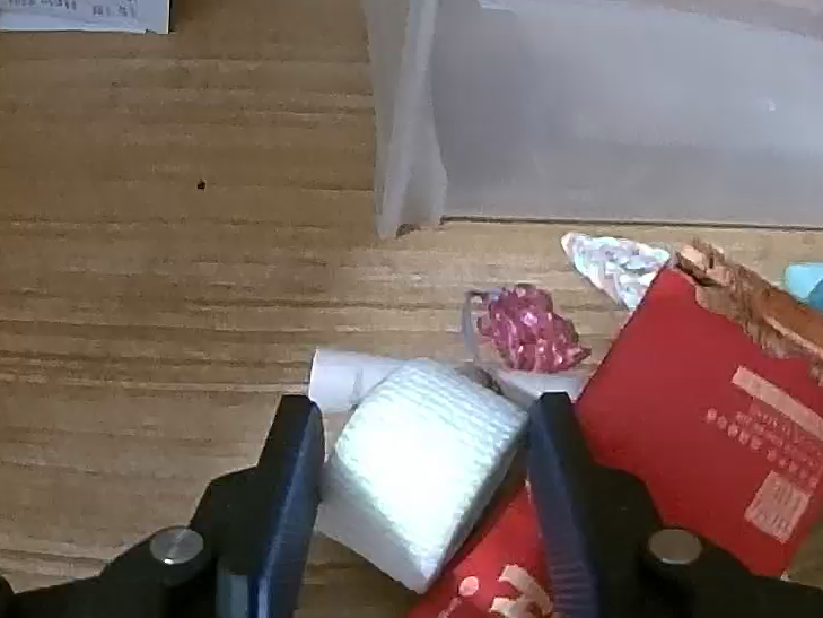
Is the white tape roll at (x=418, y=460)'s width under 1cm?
No.
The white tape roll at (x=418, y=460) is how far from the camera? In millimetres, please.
Close to 108mm.
